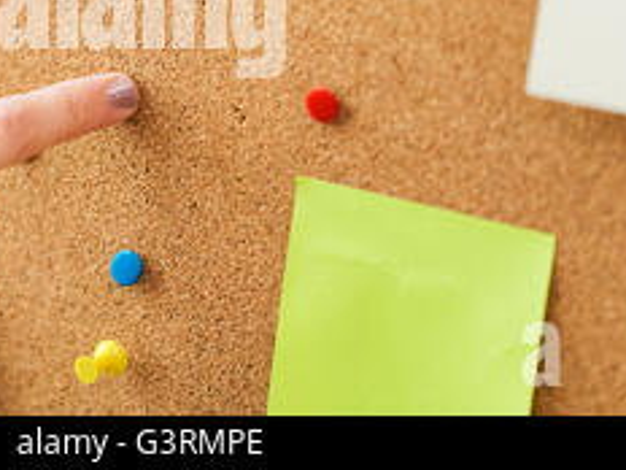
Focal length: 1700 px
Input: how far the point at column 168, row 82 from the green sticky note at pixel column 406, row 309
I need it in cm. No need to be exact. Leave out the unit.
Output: 9
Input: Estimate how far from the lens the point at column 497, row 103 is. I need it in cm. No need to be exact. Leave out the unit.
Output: 43
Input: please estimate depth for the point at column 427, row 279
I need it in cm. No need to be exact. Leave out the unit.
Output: 45
